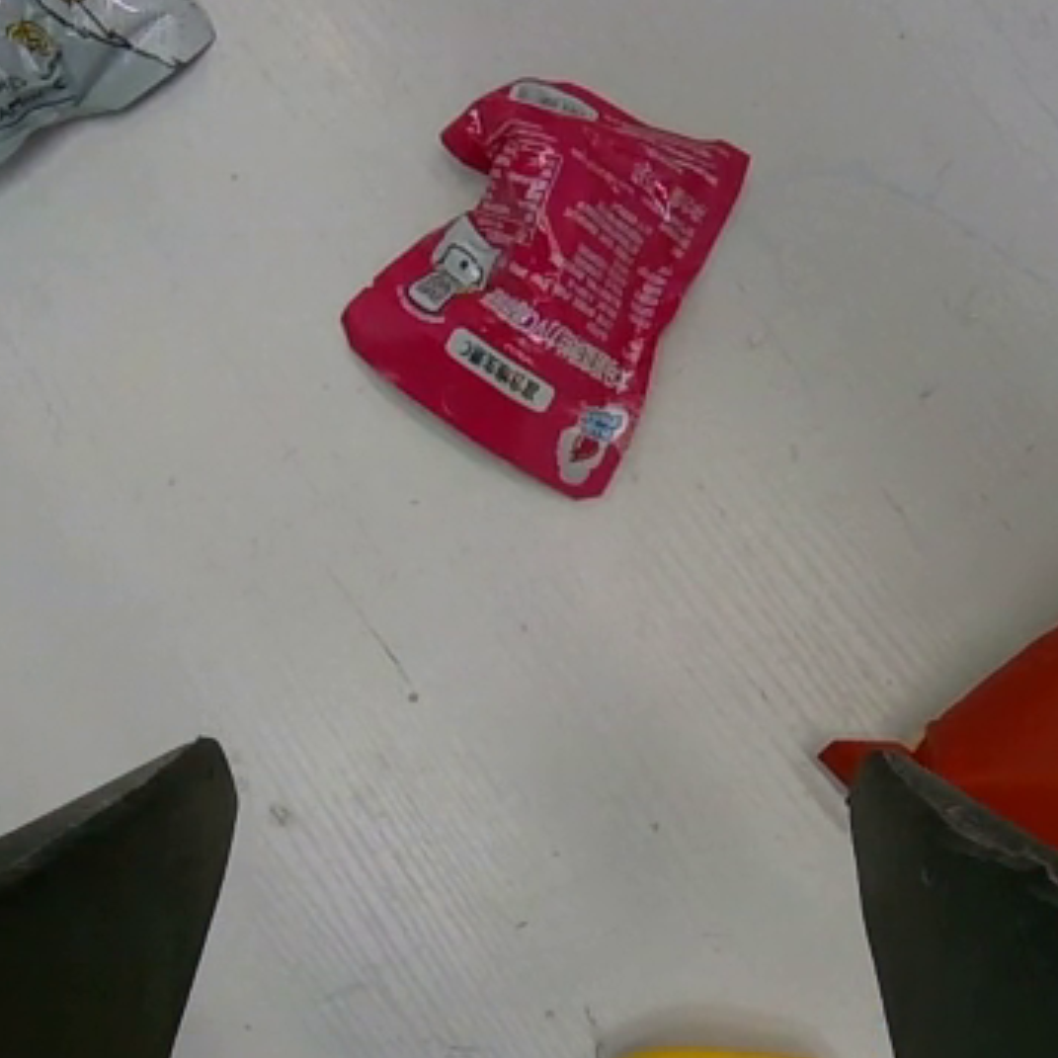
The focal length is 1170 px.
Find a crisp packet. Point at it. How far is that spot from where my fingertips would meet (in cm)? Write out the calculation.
Where the fingertips would meet: pixel (538, 778), depth ≈ 14.9 cm
Crisp packet: pixel (517, 321), depth ≈ 29.3 cm
Ahead = object depth − fingertip depth = 29.3 − 14.9 = 14.4 cm
Right of the fingertips ≈ -1.2 cm
Down from the fingertips ≈ -9.9 cm
Total distance = √(ahead² + right² + down²) = √(14.4² + (-1.2)² + (-9.9)²) = 17.5 cm
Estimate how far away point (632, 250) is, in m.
0.30
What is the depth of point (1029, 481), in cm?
30.4
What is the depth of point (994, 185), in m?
0.31
